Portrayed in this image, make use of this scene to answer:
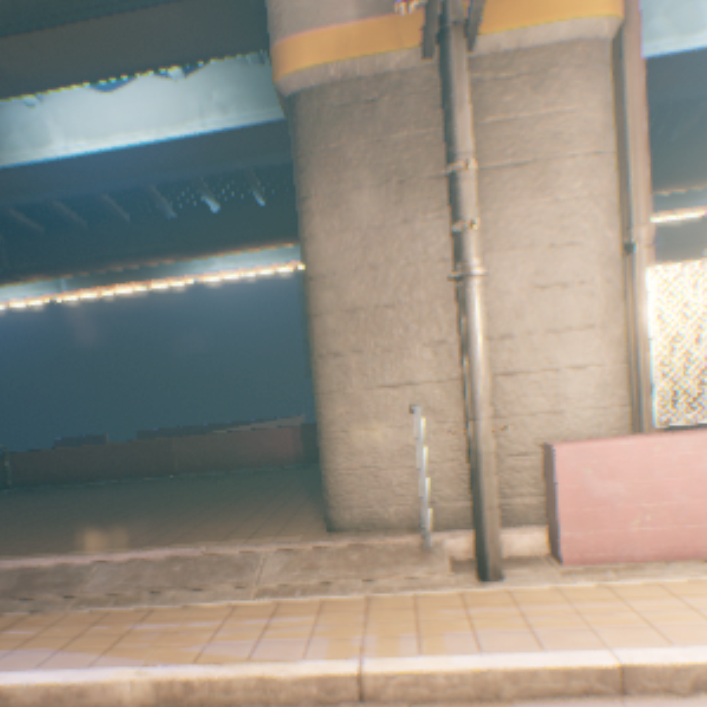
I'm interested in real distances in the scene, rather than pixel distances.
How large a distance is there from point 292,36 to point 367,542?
196 inches

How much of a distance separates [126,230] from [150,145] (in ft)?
39.3

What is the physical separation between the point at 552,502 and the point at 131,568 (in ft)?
12.2

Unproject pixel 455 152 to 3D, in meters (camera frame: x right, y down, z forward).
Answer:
(0.70, -1.41, 6.06)

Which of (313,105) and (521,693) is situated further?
(313,105)

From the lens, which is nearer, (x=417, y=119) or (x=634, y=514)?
(x=634, y=514)

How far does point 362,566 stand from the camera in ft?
20.5

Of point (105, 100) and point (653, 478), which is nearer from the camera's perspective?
point (653, 478)

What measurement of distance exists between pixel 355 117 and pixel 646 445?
4.16 m

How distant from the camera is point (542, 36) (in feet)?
25.9

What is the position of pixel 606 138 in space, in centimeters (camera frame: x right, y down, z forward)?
(229, -191, 790)

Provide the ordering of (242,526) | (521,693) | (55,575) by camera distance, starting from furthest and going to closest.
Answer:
(242,526)
(55,575)
(521,693)

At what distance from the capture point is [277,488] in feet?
41.5

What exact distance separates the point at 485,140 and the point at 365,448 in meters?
3.14

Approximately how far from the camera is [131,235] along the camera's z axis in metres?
29.3

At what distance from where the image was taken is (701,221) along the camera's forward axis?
49985 mm

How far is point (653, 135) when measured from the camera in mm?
28573

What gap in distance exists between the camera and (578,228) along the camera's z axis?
778 centimetres

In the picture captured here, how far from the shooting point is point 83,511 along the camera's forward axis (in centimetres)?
1150

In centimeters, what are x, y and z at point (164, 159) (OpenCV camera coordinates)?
(-472, -459, 1909)

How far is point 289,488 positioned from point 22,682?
330 inches

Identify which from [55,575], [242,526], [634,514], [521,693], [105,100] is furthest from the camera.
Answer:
[105,100]

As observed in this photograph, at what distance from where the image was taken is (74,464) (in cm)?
1721
